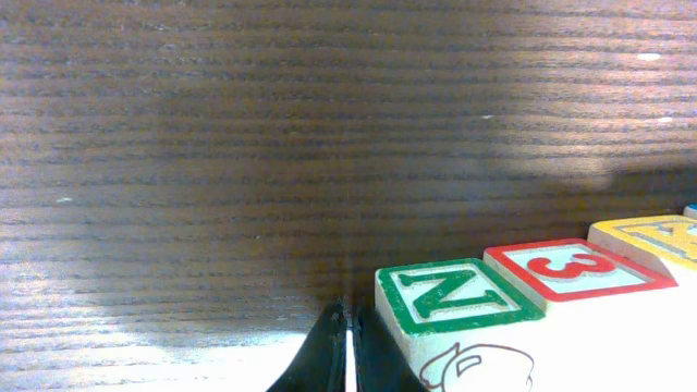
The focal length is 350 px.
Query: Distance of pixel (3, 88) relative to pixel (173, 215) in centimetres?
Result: 4.1
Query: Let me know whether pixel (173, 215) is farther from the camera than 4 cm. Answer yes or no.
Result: yes
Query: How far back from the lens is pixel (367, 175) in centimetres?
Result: 8.7
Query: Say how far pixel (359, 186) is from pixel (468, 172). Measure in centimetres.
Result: 2.8
